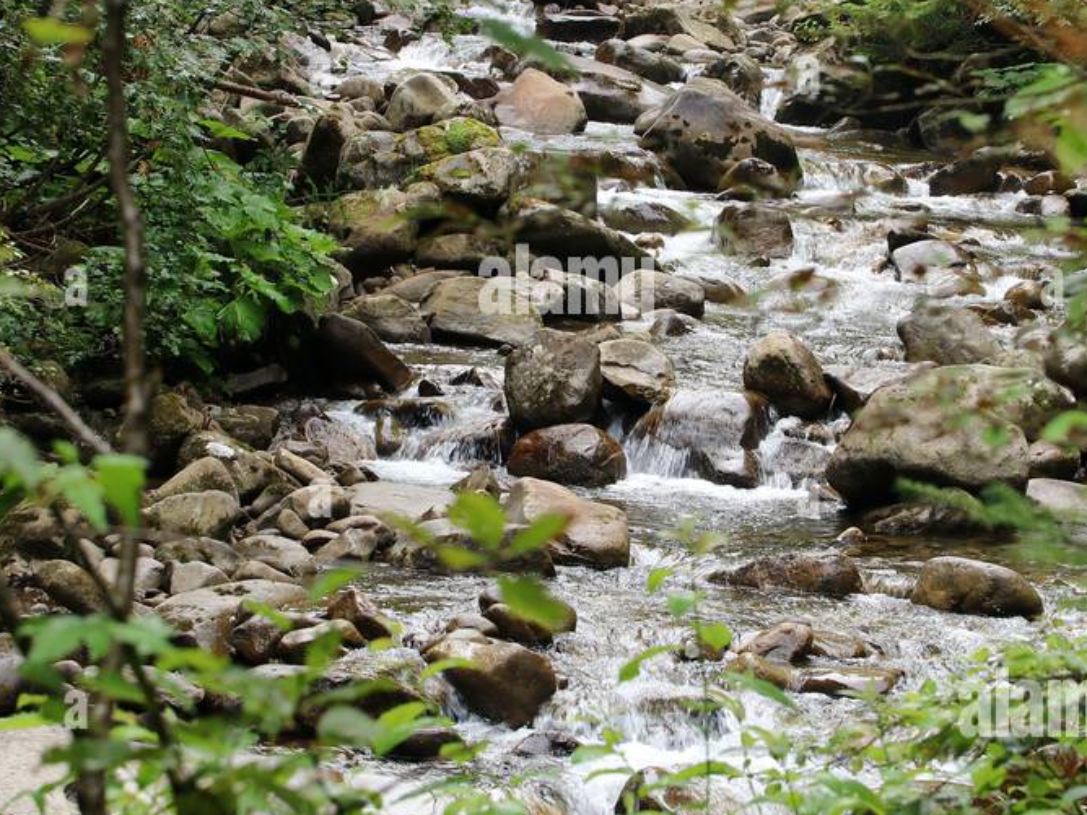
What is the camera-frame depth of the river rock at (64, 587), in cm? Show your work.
Edge pixels: (32, 568), (105, 603)
Real size parallel to the image plane ≈ 41.4 cm
Size in the image = √((105 − 32)² + (603 − 568)²) = 81 px
Focal length ≈ 1370 px
Depth = focal length × real size ÷ size in the image = 1370 × 41.4 ÷ 81 = 700.2 cm
